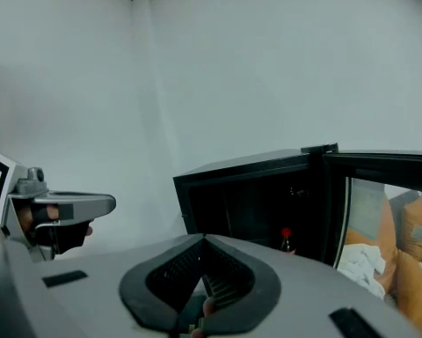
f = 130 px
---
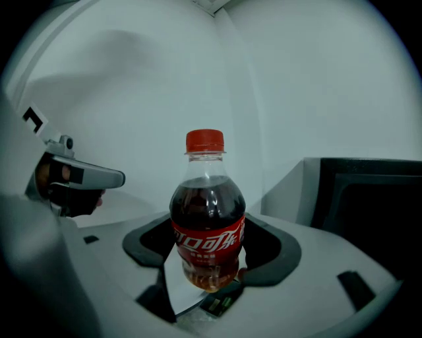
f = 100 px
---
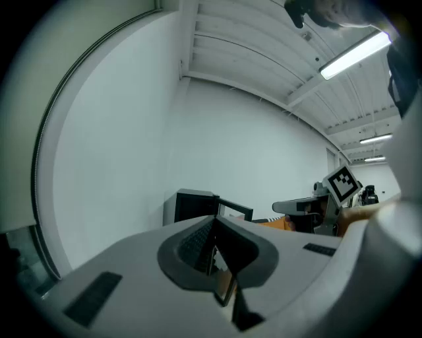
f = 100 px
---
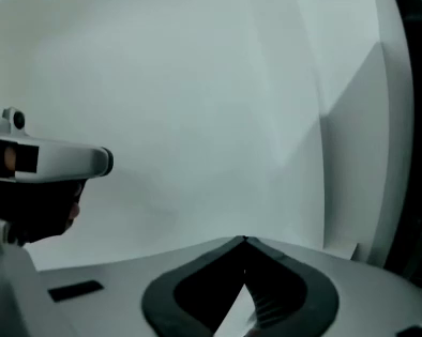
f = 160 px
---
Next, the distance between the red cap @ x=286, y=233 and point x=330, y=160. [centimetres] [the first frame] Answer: 25
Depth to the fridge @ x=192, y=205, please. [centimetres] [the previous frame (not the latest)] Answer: 92
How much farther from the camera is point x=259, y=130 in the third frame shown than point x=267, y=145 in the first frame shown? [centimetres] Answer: 88
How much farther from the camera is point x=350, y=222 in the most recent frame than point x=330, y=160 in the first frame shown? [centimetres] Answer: 21
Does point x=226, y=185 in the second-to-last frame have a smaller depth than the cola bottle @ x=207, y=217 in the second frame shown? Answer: no
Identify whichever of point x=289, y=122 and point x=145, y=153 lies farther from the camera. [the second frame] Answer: point x=289, y=122
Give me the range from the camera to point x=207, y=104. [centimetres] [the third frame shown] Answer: 133
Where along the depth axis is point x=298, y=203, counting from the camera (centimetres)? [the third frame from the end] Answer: 35
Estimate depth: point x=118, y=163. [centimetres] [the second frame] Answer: 20
